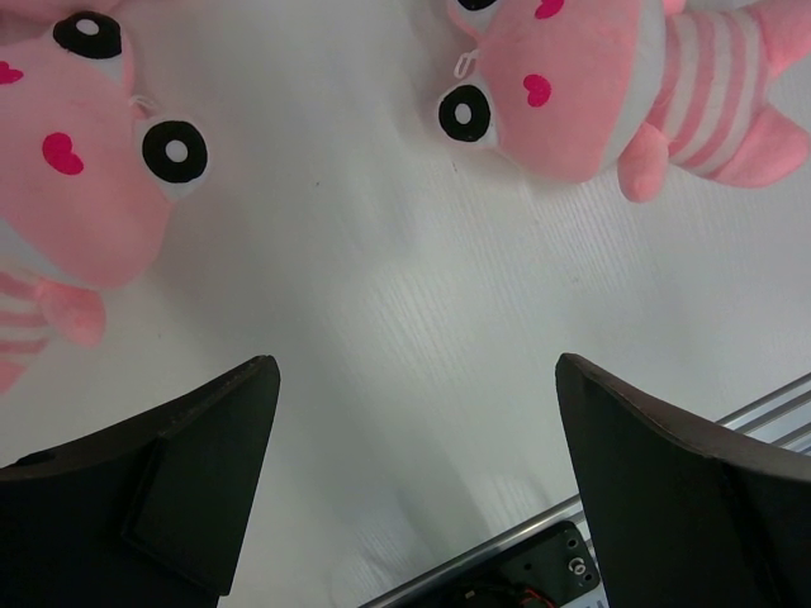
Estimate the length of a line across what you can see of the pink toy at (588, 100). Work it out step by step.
True size ≈ 17.7 cm
Endpoints: (442, 100), (767, 100)
Size in the image = 767 - 442 = 325 px
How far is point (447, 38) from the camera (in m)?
0.292
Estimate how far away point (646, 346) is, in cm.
36.9
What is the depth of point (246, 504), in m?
0.123
